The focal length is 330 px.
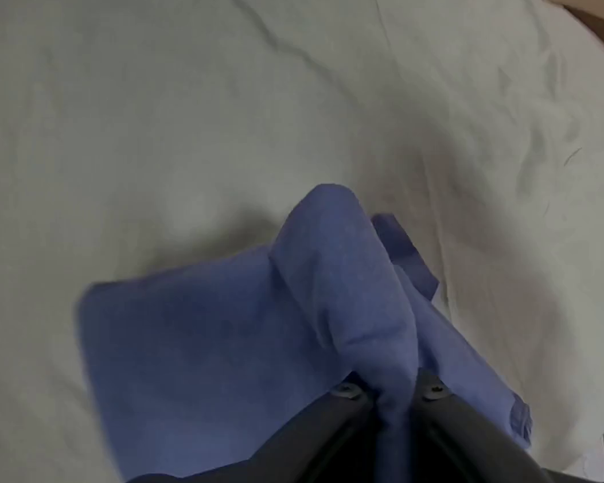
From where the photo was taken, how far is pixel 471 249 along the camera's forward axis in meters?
0.210

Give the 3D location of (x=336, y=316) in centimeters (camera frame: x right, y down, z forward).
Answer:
(1.2, 2.7, 11.6)

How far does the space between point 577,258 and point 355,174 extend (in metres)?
0.206

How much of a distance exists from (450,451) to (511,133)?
0.955 feet

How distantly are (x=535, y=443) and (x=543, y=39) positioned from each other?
51.5cm

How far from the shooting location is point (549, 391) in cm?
17.0

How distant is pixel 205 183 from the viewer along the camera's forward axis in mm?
226

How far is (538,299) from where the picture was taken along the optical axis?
19.5 centimetres

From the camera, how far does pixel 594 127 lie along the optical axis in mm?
262

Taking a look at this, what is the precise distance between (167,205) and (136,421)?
139mm

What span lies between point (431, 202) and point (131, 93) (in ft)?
0.909

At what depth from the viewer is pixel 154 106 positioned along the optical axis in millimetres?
251

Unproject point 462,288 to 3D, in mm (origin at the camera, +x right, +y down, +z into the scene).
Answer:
(107, 33, 200)

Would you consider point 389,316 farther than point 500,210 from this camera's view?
No

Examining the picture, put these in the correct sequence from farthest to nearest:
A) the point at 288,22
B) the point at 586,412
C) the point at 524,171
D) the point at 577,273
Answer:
the point at 288,22 > the point at 524,171 > the point at 577,273 > the point at 586,412

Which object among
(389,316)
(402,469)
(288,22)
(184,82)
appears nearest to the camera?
(402,469)

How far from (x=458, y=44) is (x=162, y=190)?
0.334 meters

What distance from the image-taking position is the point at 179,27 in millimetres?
290

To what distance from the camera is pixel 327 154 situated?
0.234 metres

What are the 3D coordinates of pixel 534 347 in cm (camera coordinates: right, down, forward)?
(16.1, 8.1, 18.2)

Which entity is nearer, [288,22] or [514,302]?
[514,302]

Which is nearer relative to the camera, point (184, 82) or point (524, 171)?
point (524, 171)

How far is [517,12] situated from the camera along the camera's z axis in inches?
13.52
